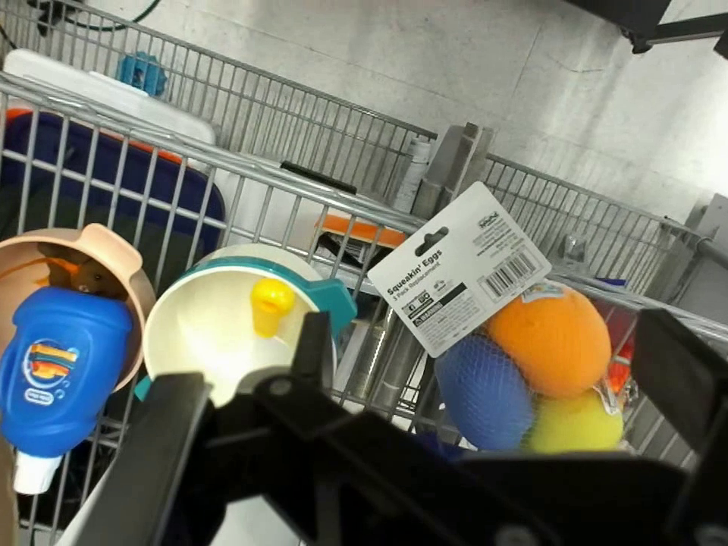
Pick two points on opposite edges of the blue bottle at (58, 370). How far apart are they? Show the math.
Actual span ~ 12.9 cm
Edge pixels: (22, 493), (81, 293)
Apparent span = sqrt((81 - 22)**2 + (493 - 293)**2) = 209 px
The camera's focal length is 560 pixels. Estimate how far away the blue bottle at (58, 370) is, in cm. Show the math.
Depth = focal length * actual span / apparent span = 560 * 12.9 / 209 = 34.6 cm
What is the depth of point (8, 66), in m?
0.77
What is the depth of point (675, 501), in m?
0.07
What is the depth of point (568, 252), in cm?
98.9
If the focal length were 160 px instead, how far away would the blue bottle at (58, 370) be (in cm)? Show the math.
Depth = focal length * actual span / apparent span = 160 * 12.9 / 209 = 9.9 cm
